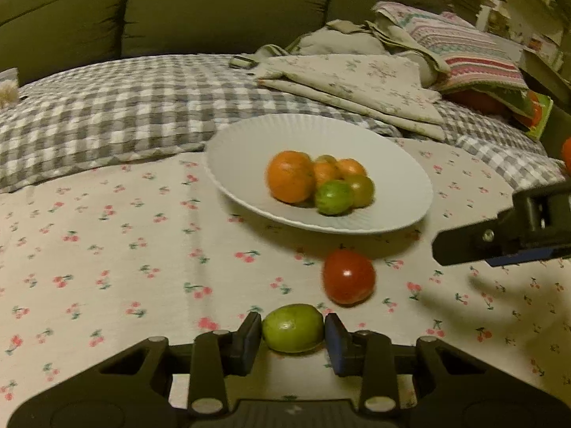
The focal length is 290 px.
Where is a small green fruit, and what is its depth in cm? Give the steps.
Position in the image: (292, 327)
Edge pixels: (290, 304), (296, 355)
Span in the image = sqrt((296 - 290)^2 + (355 - 304)^2) = 51 px
Real span: about 2.7 cm
Depth = focal length * real span / span in the image = 290 * 2.7 / 51 = 15.4 cm
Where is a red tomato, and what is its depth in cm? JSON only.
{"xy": [348, 276], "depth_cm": 18.3}
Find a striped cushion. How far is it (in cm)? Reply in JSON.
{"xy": [467, 60], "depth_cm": 44.7}
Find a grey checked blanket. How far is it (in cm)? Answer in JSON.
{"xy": [99, 107], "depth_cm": 26.5}
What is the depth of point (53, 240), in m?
0.195
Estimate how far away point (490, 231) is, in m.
0.112
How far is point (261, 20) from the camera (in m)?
0.596
